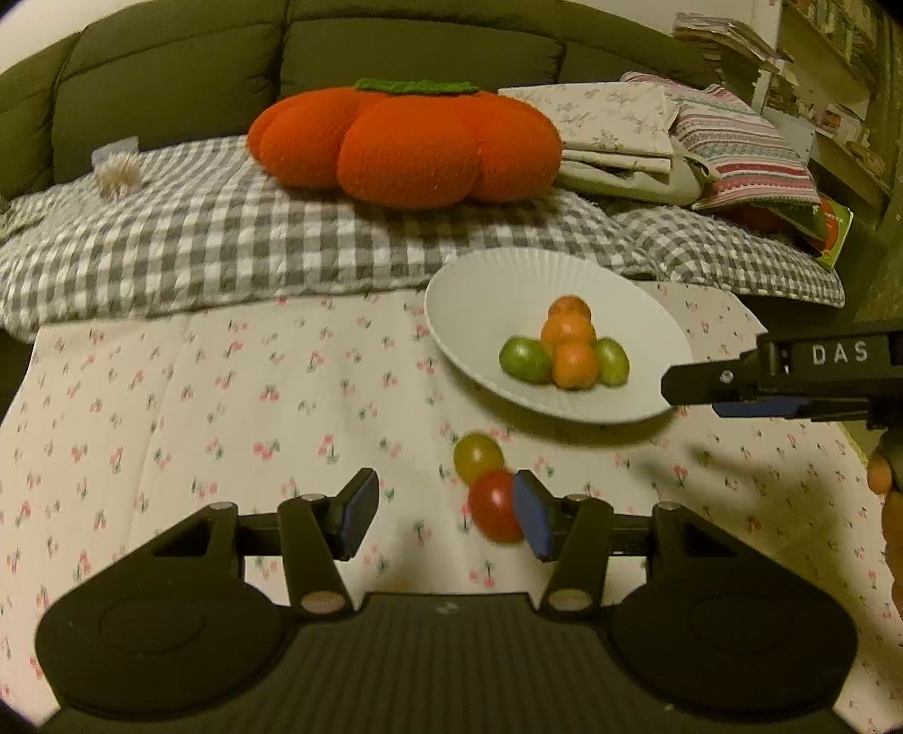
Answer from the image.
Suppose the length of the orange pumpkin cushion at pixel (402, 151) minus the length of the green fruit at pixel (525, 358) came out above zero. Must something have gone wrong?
no
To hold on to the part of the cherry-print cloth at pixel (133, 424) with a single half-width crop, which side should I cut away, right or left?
right
